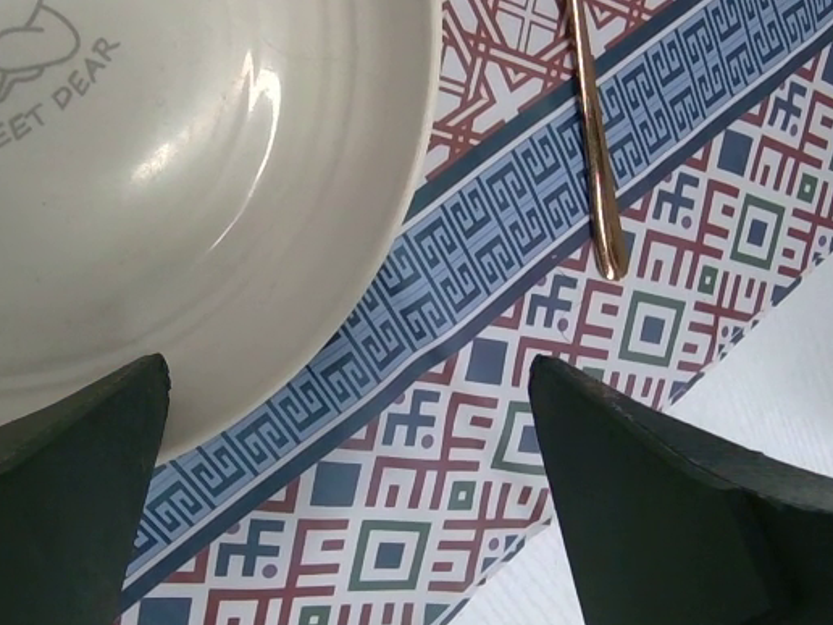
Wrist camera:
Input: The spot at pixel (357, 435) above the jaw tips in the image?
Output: no
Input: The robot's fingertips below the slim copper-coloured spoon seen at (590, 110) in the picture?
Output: yes
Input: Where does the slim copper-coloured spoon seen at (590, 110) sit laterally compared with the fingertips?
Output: 7.8 cm right
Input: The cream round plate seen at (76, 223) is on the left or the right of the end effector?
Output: left
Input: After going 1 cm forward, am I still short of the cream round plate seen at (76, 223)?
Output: yes
